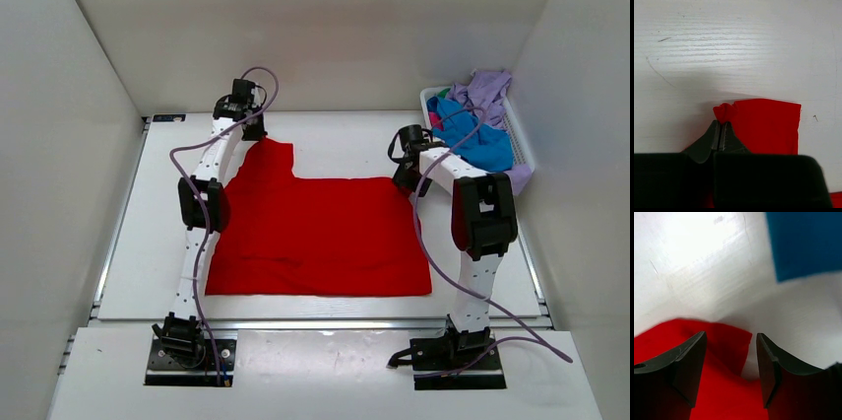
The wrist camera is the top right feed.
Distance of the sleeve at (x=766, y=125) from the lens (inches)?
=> Around 7.9in
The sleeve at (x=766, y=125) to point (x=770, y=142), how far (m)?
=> Around 0.022m
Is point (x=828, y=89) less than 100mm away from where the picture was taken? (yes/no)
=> No
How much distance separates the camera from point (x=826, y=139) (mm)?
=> Around 226mm
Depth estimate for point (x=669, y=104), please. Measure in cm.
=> Around 17.6cm
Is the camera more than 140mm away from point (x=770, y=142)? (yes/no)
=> Yes
